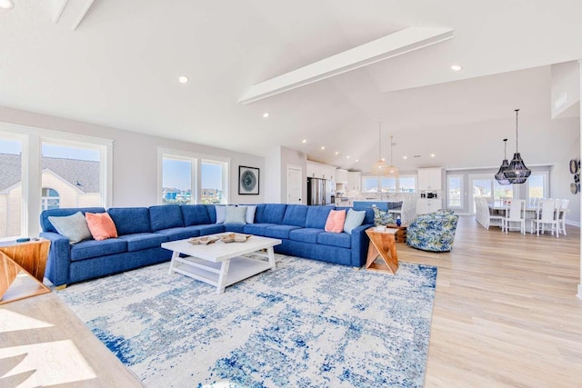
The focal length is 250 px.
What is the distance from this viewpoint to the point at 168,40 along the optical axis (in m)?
3.02

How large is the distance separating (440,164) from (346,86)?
7454 millimetres

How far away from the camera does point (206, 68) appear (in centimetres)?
363

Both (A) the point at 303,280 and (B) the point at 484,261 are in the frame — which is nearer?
(A) the point at 303,280

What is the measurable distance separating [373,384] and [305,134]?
600 cm

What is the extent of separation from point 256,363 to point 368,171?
1099 centimetres

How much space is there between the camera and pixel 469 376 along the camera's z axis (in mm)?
1549

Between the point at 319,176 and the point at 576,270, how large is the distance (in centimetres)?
643

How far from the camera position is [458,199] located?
11.2m

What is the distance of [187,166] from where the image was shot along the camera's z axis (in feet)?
19.0

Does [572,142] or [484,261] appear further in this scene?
[572,142]

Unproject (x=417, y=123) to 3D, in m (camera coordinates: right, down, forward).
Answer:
(4.01, -2.24, 7.86)

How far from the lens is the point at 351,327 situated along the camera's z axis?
211cm

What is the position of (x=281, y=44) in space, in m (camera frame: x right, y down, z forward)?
(-0.14, -2.16, 3.59)

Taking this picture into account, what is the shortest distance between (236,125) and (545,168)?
11.8 m

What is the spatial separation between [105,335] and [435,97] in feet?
22.7

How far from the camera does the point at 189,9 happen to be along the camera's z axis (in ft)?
8.91

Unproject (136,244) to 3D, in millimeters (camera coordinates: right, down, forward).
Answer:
(-2178, 720, 3518)

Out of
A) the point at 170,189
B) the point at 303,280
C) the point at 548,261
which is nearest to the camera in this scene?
the point at 303,280

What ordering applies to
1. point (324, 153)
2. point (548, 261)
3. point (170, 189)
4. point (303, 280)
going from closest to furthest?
point (303, 280)
point (548, 261)
point (170, 189)
point (324, 153)

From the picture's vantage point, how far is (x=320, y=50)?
12.2ft

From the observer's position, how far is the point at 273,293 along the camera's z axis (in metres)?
2.80
